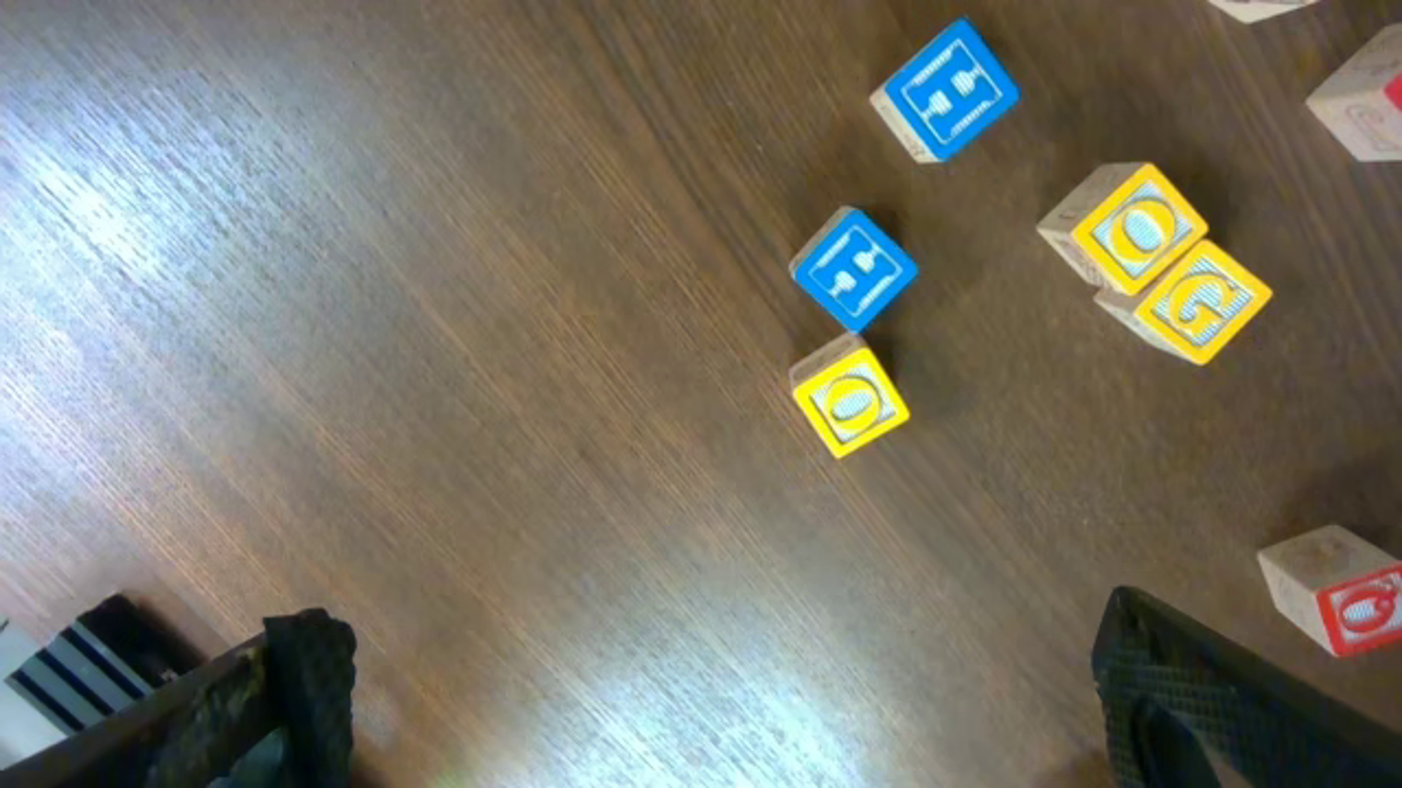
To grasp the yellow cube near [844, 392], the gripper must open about 3.1 cm.
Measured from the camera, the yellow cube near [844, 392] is 24.5 cm away.
